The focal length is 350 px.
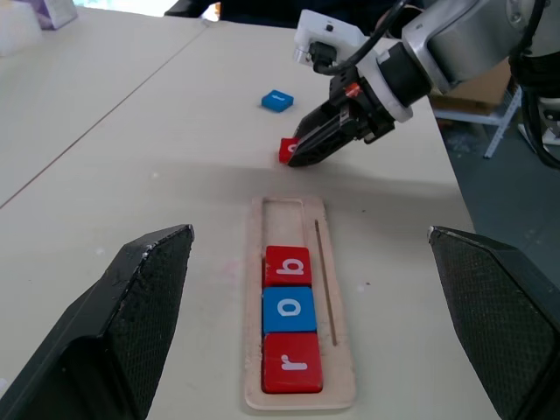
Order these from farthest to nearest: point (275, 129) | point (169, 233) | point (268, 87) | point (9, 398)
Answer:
point (268, 87)
point (275, 129)
point (169, 233)
point (9, 398)

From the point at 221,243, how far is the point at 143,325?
18.4 centimetres

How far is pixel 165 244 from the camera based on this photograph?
0.081m

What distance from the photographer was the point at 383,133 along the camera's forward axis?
284 mm

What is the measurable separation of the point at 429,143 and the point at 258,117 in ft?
0.642

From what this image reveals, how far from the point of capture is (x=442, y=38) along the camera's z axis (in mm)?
232

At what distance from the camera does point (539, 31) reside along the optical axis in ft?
0.738

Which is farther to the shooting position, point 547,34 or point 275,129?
point 275,129

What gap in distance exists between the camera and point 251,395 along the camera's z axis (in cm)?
17.4

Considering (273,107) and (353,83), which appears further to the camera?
(273,107)

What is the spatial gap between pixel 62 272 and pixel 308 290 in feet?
0.532

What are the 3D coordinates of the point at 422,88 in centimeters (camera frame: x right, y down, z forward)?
(10.8, -9.4, 25.8)

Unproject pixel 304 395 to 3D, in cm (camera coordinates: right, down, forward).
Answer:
(1.3, 9.5, 17.5)

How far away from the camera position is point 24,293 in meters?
0.208

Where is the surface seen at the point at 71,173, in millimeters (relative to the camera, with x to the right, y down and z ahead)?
(-183, -34, 296)

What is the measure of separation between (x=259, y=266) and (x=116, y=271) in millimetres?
168

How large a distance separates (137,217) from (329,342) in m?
0.171

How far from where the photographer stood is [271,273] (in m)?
0.224

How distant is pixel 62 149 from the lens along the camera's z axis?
0.316 m

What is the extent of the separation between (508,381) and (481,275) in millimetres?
21

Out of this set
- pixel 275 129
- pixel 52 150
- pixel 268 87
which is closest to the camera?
pixel 52 150

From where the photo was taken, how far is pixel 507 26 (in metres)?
0.221
